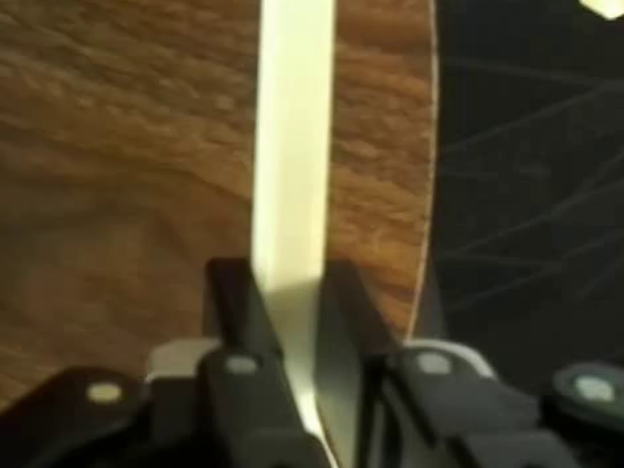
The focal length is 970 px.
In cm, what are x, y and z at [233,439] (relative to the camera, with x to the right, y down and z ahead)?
(-0.9, 2.2, 10.5)

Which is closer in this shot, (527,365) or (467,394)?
(467,394)

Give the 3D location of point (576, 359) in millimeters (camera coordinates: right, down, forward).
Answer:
(435, 212, 1782)

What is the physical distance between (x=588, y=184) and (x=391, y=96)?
4.597 feet

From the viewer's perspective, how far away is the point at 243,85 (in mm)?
236

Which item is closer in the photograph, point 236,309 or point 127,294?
point 236,309

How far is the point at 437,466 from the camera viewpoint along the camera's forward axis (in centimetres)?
11.5

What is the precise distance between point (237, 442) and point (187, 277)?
15.7 cm

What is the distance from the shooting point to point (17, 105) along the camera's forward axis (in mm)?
220

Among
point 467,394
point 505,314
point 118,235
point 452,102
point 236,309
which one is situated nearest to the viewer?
point 467,394

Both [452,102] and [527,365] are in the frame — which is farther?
[527,365]

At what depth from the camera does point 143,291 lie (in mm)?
257

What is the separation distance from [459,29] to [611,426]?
1311mm

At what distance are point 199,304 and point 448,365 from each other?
13.8cm

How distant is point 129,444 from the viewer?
0.381ft

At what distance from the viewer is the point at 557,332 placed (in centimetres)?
173.6

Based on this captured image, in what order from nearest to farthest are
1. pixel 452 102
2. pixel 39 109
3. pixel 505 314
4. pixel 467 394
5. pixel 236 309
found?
1. pixel 467 394
2. pixel 236 309
3. pixel 39 109
4. pixel 452 102
5. pixel 505 314

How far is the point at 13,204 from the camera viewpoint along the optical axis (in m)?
0.233

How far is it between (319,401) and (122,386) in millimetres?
51

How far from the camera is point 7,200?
9.12 inches

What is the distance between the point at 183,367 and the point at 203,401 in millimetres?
20

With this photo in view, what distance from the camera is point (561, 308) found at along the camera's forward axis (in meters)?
1.712

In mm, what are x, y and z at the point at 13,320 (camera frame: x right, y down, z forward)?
(-79, 23, 249)
